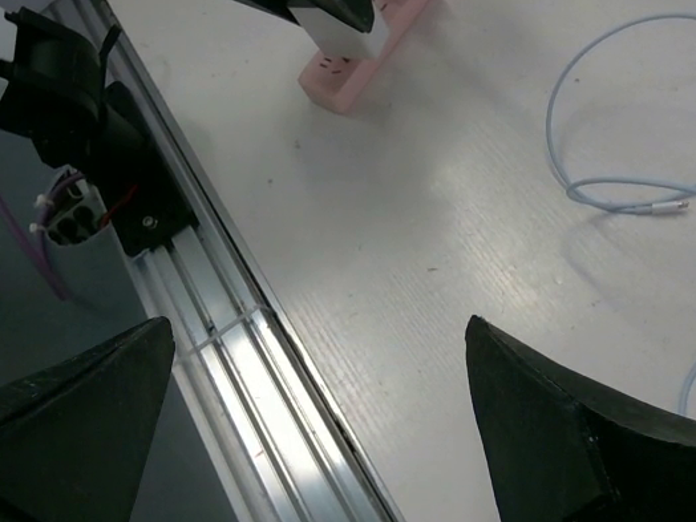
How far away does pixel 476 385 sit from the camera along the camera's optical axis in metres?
0.14

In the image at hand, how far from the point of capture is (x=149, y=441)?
0.434ft

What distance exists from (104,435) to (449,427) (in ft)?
0.88

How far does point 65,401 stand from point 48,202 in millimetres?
488

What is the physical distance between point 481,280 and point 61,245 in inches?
15.22

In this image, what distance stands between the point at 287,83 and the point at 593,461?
456 millimetres

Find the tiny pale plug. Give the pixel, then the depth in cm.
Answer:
(668,203), 33.9 cm

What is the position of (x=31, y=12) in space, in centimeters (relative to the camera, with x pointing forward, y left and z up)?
(36.2, 22.4, 17.6)

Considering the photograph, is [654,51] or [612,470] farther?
[654,51]

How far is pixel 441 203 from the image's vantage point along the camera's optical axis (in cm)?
39.2

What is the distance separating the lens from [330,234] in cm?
41.1

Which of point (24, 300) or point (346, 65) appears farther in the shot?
point (24, 300)

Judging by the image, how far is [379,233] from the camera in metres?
0.40

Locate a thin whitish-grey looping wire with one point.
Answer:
(616, 207)

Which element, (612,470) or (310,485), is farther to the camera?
(310,485)

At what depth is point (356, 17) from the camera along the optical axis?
0.35 metres

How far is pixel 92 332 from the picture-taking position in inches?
17.45

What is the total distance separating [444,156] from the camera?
40.5 cm

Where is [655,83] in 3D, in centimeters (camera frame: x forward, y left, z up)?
(37.4, -21.8, 12.7)
